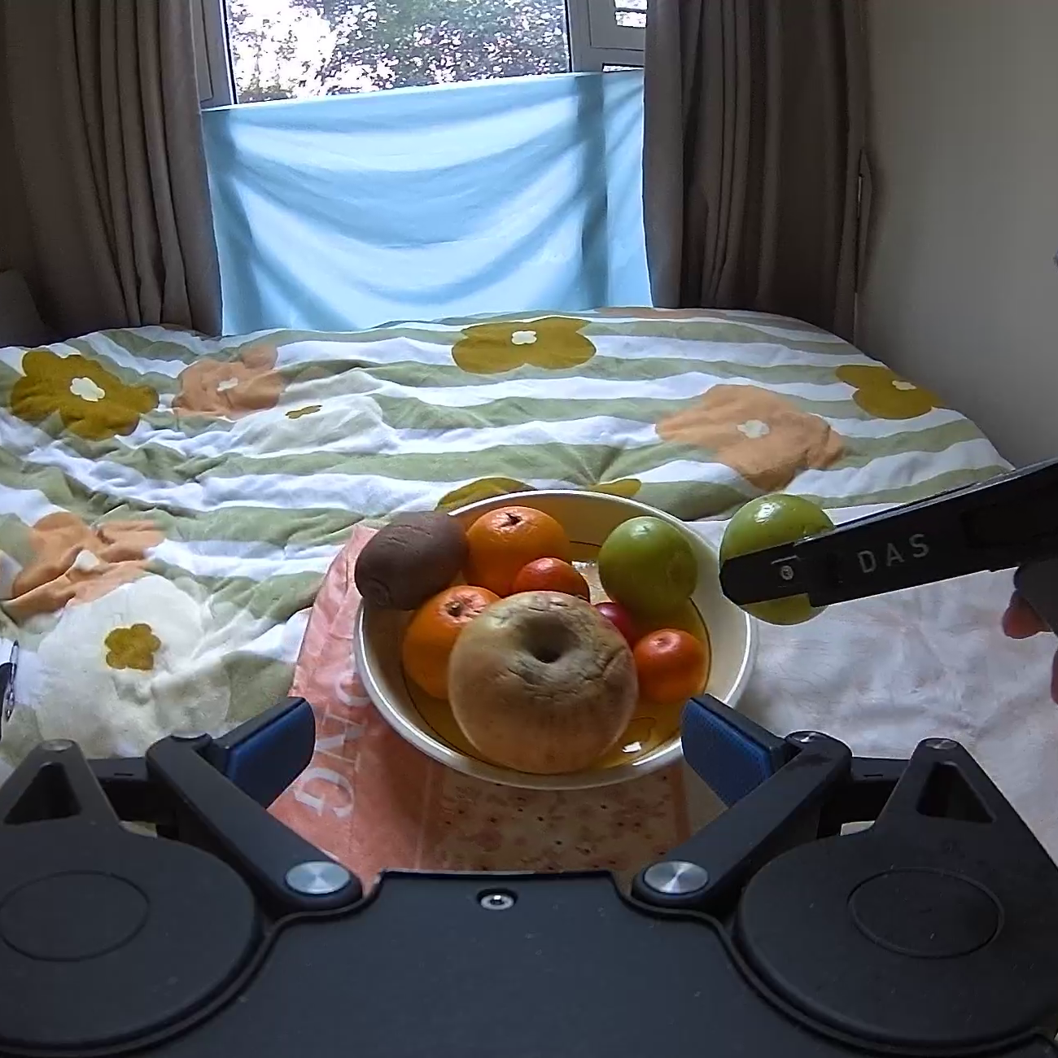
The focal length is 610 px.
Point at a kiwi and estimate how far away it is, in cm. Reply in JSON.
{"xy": [412, 556], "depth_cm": 29.6}
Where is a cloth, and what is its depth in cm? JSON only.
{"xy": [755, 89], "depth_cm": 100.0}
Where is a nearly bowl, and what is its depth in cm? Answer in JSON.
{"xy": [443, 747], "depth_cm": 24.0}
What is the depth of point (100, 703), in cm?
51.8
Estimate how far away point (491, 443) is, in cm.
86.1
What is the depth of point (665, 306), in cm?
144.0
